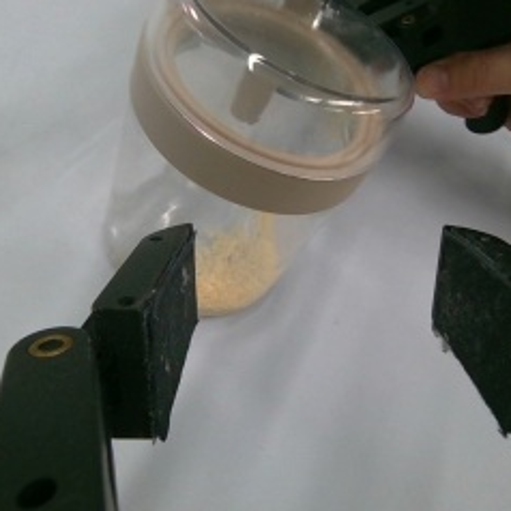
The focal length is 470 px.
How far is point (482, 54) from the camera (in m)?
0.22
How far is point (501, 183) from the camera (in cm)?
33.4
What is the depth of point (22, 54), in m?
0.23
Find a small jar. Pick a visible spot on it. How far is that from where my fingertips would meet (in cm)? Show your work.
Where the fingertips would meet: at (312, 261), depth: about 11.2 cm
Small jar: at (316, 63), depth: about 16.1 cm
Ahead = object depth - fingertip depth = 16.1 - 11.2 = 4.9 cm
Right of the fingertips: about 0.6 cm
Down from the fingertips: about -6.8 cm
Distance = sqrt(ahead^2 + right^2 + down^2) = sqrt(4.9^2 + 0.6^2 + (-6.8)^2) = 8.4 cm
